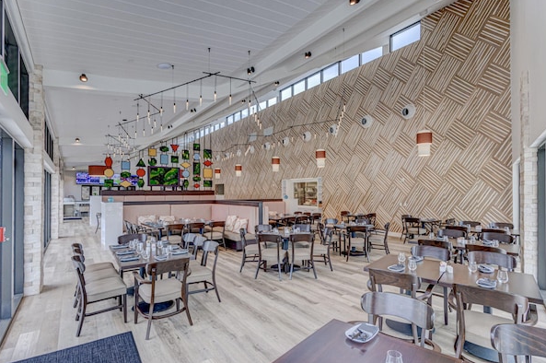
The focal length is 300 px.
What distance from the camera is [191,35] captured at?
490 centimetres

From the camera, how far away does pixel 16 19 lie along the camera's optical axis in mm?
4000

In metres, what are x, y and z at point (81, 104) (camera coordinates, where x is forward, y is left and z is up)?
(9.26, 5.89, 2.36)

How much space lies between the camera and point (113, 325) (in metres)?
3.62

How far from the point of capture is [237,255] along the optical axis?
294 inches

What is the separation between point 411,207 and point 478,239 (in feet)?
12.0

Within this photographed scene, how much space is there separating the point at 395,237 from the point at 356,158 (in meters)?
3.20

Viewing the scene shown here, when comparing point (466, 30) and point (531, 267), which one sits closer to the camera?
point (531, 267)

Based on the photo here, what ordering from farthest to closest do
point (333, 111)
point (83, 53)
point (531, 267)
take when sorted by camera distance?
1. point (333, 111)
2. point (83, 53)
3. point (531, 267)

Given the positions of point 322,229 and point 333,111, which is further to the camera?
point 333,111

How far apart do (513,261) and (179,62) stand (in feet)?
20.1

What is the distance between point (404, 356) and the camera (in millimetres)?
1500

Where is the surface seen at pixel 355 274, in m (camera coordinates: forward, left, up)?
(5.67, -1.60, -1.78)

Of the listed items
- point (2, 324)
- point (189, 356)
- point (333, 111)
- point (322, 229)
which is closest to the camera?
point (189, 356)

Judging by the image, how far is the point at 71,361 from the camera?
2.85 metres

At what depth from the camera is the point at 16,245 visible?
4.64 meters

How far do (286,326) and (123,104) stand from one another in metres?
8.68

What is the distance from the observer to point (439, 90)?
348 inches

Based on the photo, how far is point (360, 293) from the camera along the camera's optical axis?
4.58 meters

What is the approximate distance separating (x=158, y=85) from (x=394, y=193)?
789 centimetres

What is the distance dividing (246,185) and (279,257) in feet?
39.9

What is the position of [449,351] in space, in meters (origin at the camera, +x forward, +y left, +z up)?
(2.91, -1.76, -1.69)

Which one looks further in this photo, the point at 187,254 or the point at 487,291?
the point at 187,254
